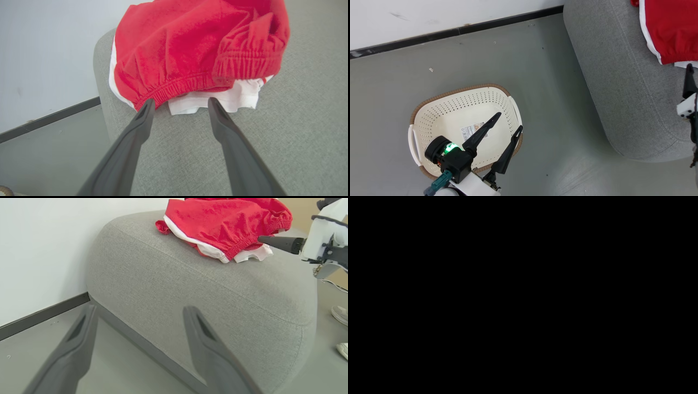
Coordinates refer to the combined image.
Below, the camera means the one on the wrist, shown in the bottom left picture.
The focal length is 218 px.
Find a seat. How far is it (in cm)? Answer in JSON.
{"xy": [215, 288], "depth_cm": 41.5}
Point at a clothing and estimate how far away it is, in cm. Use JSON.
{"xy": [223, 217], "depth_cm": 43.3}
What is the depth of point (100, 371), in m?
0.57
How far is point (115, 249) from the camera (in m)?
0.53
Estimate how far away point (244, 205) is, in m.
0.43
